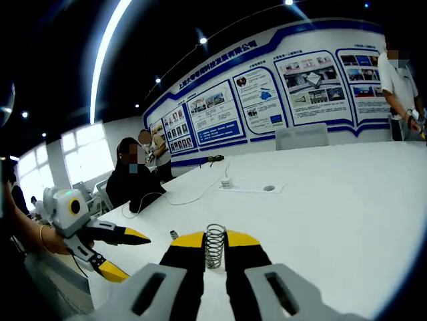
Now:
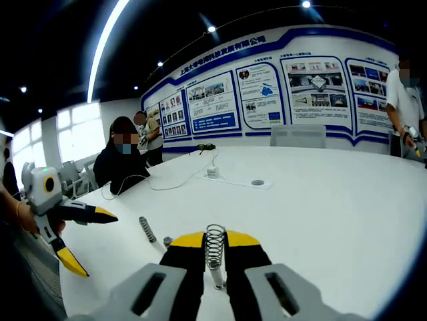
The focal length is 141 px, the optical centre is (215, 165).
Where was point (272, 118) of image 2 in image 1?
[274, 121]
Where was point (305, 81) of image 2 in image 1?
[301, 80]
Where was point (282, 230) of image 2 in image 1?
[295, 227]
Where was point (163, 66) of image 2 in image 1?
[161, 82]
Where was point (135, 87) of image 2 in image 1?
[136, 106]
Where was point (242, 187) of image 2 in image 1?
[255, 194]
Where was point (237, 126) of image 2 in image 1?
[241, 134]
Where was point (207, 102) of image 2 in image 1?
[209, 113]
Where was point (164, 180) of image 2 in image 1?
[181, 195]
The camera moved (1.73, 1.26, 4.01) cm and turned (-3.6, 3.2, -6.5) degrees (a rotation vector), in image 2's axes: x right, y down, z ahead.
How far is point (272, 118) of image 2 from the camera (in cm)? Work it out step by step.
Match in image 1: (274, 121)
Lens distortion: too large to triangulate
Depth ≈ 189.6 cm
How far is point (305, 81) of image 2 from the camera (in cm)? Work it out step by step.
Match in image 1: (301, 80)
Lens distortion: too large to triangulate
Depth ≈ 138.2 cm
